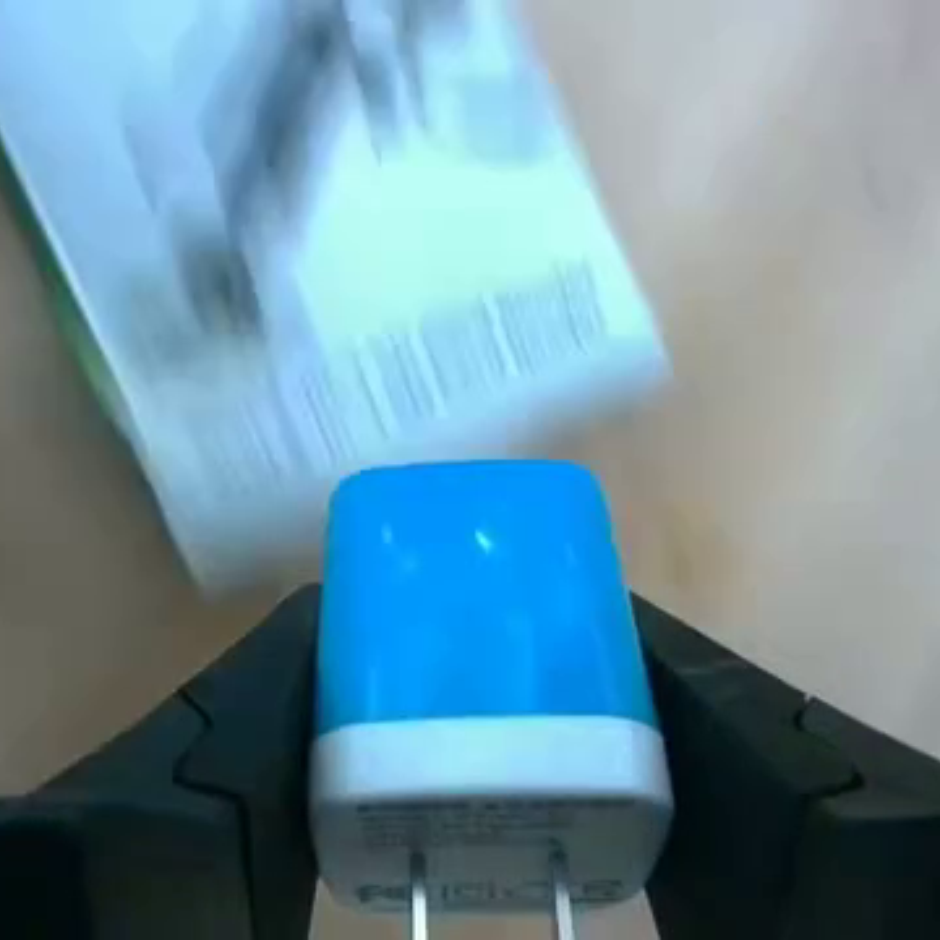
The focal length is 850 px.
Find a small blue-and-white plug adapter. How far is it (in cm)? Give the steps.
Position in the image: (489, 748)
Endpoints: (317, 702), (649, 696)
Size in the image = √((649 − 317)² + (702 − 696)²) = 332 px
Physical size ≈ 3.0 cm
Distance from the camera = focal length × physical size / size in the image = 850 × 3.0 / 332 = 7.7 cm
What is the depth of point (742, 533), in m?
0.193
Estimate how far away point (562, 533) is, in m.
0.087
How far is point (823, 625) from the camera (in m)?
0.195
